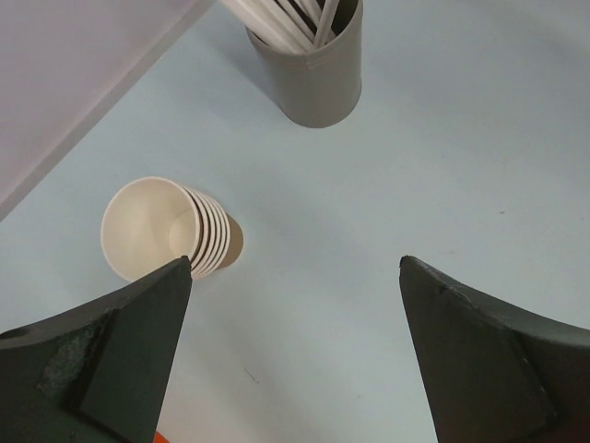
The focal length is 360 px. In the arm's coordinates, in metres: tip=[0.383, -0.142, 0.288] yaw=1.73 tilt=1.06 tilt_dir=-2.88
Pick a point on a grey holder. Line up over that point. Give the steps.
Grey holder: pixel (318, 82)
Spot straight below the gripper: (338, 279)
Offset right in the picture ≈ -0.006 m
Offset up in the picture ≈ 0.178 m
Picture right, in the arm's axes = (cos(yaw), sin(yaw)) = (cos(1.73), sin(1.73)) = (-0.159, 0.987)
Picture up, in the arm's axes = (-sin(yaw), cos(yaw)) = (-0.987, -0.159)
Move = offset right × picture right + offset up × picture up = -0.006 × (-0.159, 0.987) + 0.178 × (-0.987, -0.159) = (-0.175, -0.034) m
Goal = tip + move = (0.383, -0.142) + (-0.175, -0.034) = (0.208, -0.176) m
Length of the move = √((-0.175)² + (-0.034)²) = 0.178 m
Lined up before moving (within 0.02 m)? 0.178 ≥ 0.02, so no
